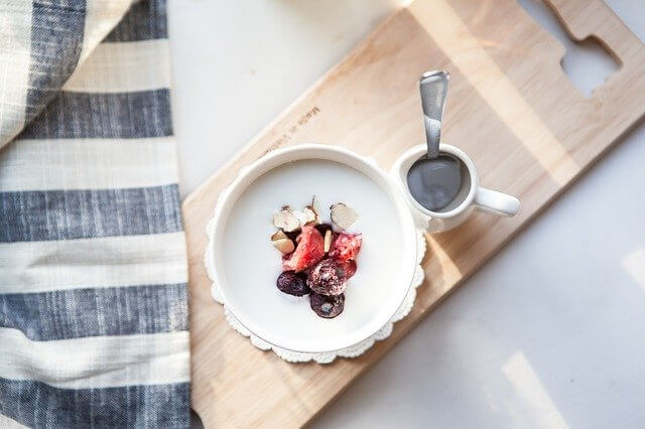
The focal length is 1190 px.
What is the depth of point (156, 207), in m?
0.78
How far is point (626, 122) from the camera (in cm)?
76.5
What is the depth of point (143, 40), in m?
0.79
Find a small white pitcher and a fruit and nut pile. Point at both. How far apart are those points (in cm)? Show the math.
Small white pitcher: pixel (463, 197), depth ≈ 72.5 cm
Fruit and nut pile: pixel (316, 255), depth ≈ 71.6 cm
Gap in the image plane ≈ 9.5 cm
Depth gap = 72.5 − 71.6 = 0.9 cm
Straight-line distance = √(gap in the image plane² + depth gap²) = √(9.5² + 0.9²) = 9.5 cm
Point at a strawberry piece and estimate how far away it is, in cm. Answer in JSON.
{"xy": [305, 251], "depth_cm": 71.1}
